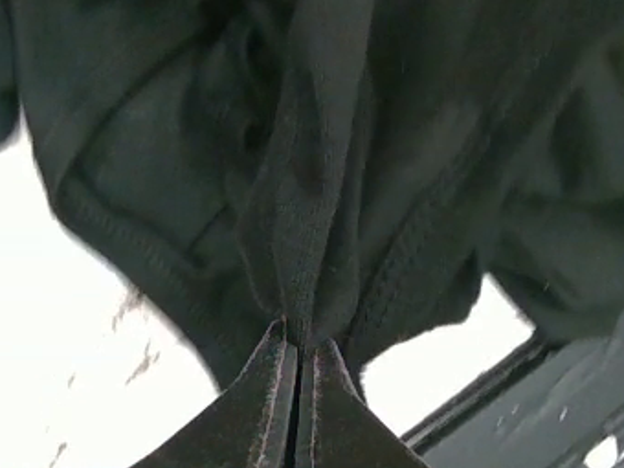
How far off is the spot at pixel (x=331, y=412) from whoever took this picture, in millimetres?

about 101 millimetres

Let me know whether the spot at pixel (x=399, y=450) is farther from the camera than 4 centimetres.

yes

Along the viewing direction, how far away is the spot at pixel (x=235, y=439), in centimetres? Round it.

about 9 centimetres

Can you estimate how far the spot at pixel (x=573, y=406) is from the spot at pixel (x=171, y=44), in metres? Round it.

about 0.22 metres

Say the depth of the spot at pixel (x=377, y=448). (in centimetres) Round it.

about 9 centimetres

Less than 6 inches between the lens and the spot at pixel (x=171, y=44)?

no

